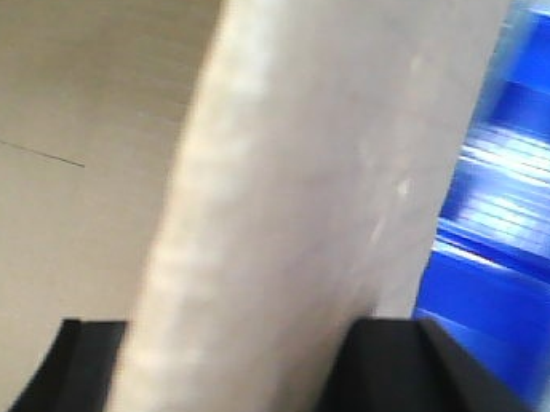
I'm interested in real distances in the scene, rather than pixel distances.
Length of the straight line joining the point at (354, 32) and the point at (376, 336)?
The distance separating the point at (354, 32) and the point at (376, 336) is roughly 42 mm.

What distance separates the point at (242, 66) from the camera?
The point at (242, 66) sits 61 mm from the camera.

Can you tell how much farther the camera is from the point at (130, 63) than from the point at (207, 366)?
Behind the point at (207, 366), at a greater camera distance, sits the point at (130, 63), by 269 mm.

